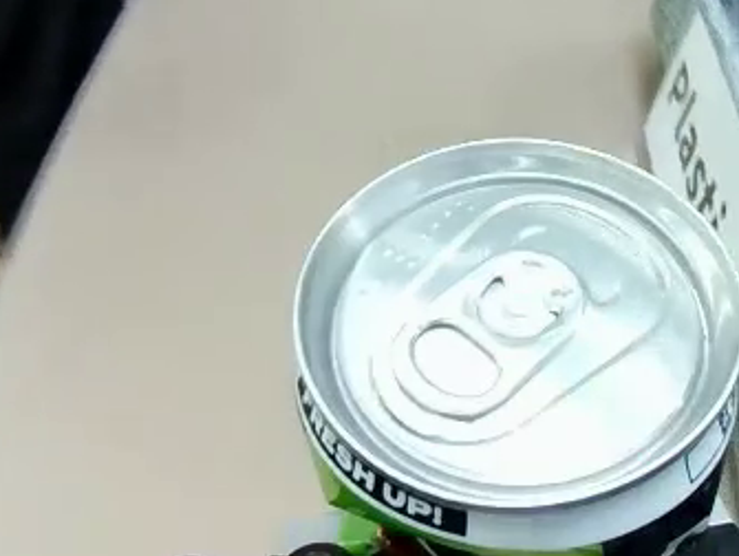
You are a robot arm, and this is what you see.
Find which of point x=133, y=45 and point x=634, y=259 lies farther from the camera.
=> point x=133, y=45
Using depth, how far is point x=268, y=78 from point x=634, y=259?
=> 34 cm
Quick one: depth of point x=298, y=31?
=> 43 cm
